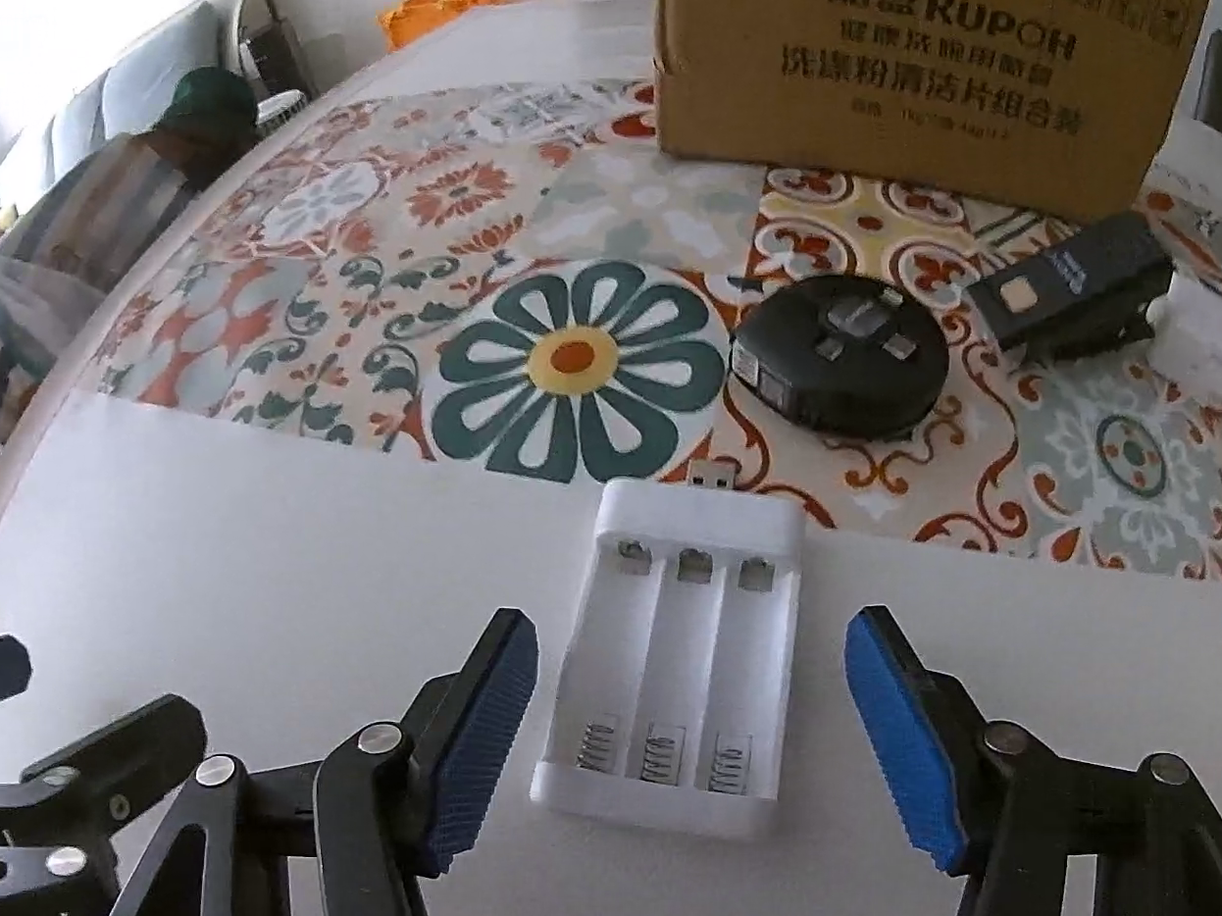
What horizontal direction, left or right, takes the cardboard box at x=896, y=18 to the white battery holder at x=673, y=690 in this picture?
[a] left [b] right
a
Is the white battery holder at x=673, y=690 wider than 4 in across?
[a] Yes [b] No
b
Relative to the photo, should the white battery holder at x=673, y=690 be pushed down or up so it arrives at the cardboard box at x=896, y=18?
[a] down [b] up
b
